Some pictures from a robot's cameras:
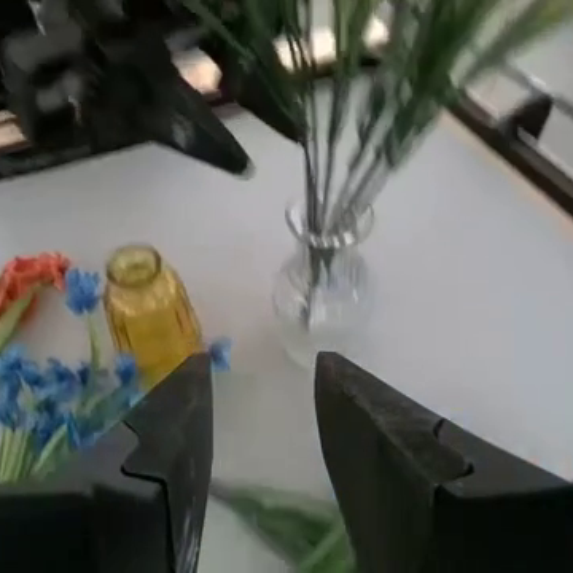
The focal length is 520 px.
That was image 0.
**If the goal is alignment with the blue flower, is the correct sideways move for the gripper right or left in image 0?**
left

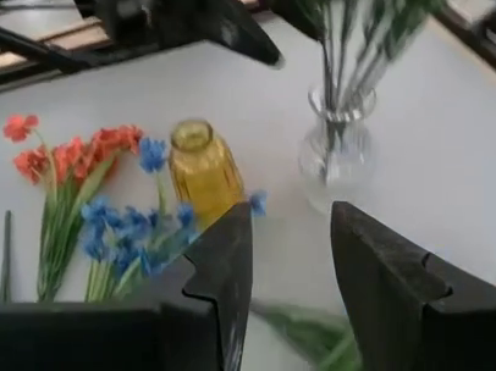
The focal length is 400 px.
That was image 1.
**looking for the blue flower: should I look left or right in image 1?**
left

